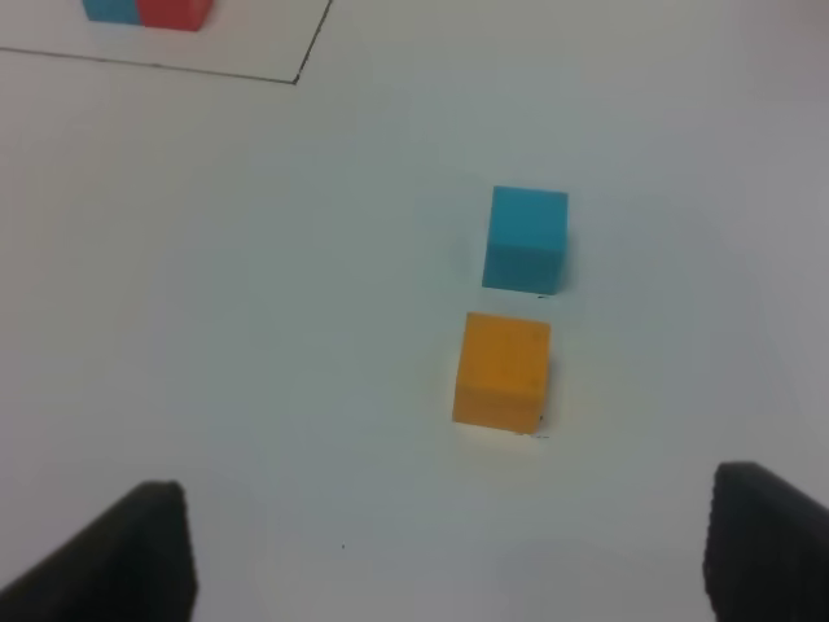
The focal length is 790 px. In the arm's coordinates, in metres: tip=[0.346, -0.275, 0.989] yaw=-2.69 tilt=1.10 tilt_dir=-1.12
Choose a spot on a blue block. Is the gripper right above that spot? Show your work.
Blue block: pixel (527, 220)
Where the gripper would land: below the image
Gap right in the image ≈ 0.061 m
Gap up in the image ≈ 0.237 m
Image right, in the arm's axes = (cos(yaw), sin(yaw)) = (cos(-2.69), sin(-2.69)) = (-0.900, -0.436)
Image up, in the arm's axes = (-sin(yaw), cos(yaw)) = (0.436, -0.900)
Move = gap right · image right + gap up · image up = 0.061 · (-0.900, -0.436) + 0.237 · (0.436, -0.900) = (0.048, -0.240) m
New position = tip + move = (0.346, -0.275) + (0.048, -0.240) = (0.394, -0.515) m
Distance to move = √(0.048² + (-0.240)²) = 0.245 m
Lined up (within 0.02 m)? 0.245 ≥ 0.02, so no
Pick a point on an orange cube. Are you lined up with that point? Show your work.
Orange cube: pixel (505, 357)
Where the gripper would land: below the image
Gap right in the image ≈ 0.043 m
Gap up in the image ≈ 0.158 m
Image right, in the arm's axes = (cos(yaw), sin(yaw)) = (cos(-2.69), sin(-2.69)) = (-0.900, -0.436)
Image up, in the arm's axes = (-sin(yaw), cos(yaw)) = (0.436, -0.900)
Move = gap right · image right + gap up · image up = 0.043 · (-0.900, -0.436) + 0.158 · (0.436, -0.900) = (0.030, -0.161) m
New position = tip + move = (0.346, -0.275) + (0.030, -0.161) = (0.376, -0.436) m
Distance to move = √(0.030² + (-0.161)²) = 0.164 m
Lined up (within 0.02 m)? 0.164 ≥ 0.02, so no
